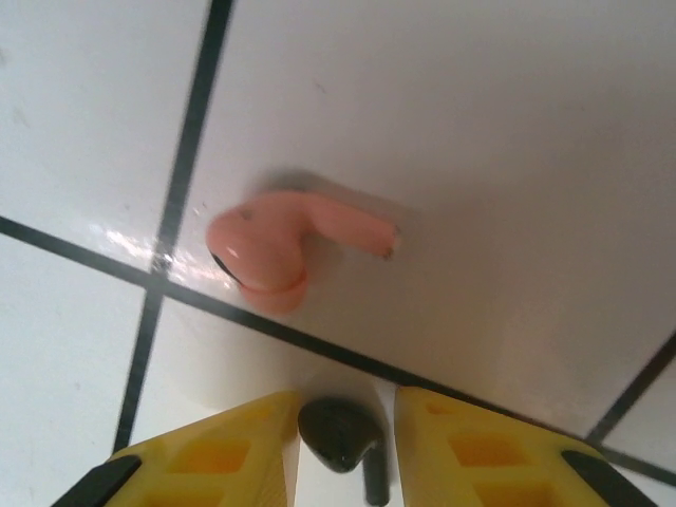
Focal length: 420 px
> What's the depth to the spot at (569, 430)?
Roughly 0.09 metres.
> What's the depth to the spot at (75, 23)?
Roughly 0.07 metres.
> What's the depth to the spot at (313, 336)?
Roughly 0.09 metres.
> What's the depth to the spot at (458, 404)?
Roughly 0.08 metres.
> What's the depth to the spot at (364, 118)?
Roughly 0.07 metres.
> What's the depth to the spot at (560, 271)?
Roughly 0.08 metres.
